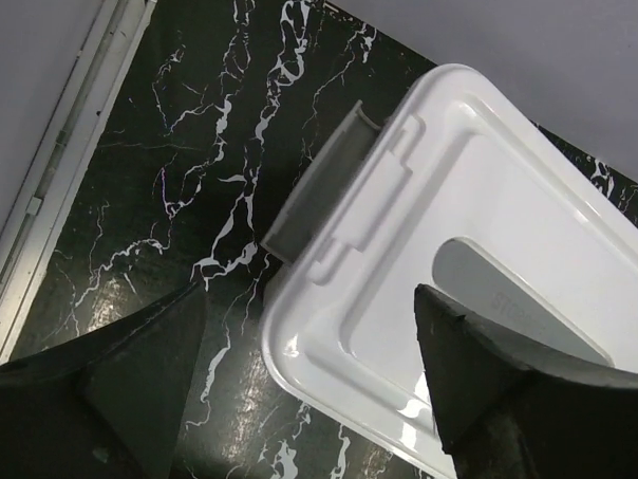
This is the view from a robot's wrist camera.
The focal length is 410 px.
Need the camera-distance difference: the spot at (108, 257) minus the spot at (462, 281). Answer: Approximately 77 millimetres.
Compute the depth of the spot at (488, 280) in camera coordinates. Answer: Approximately 247 millimetres.
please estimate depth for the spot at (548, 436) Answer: Approximately 65 millimetres.
